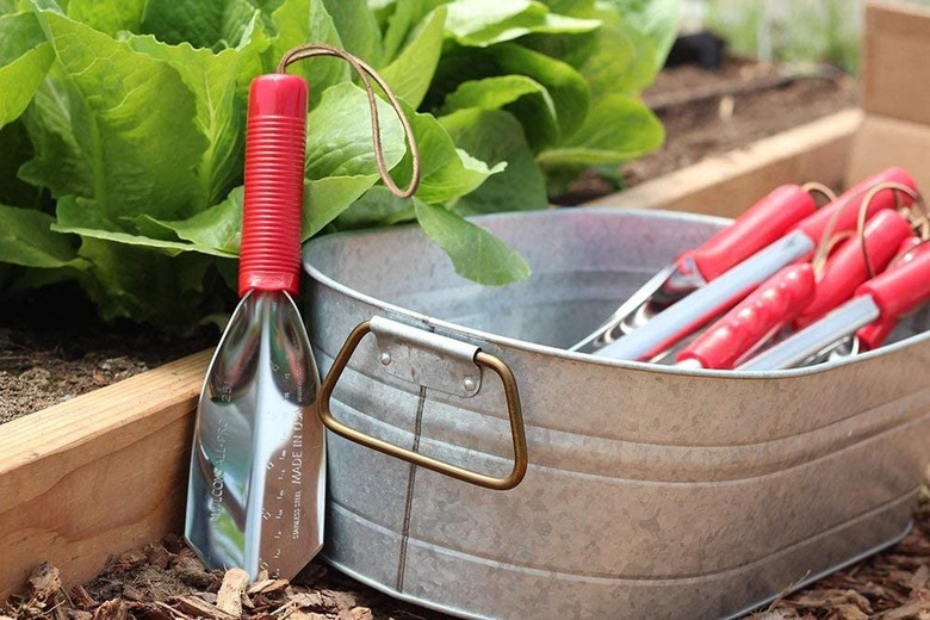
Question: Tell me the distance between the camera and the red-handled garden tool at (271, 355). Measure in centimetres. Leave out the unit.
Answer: 118.9

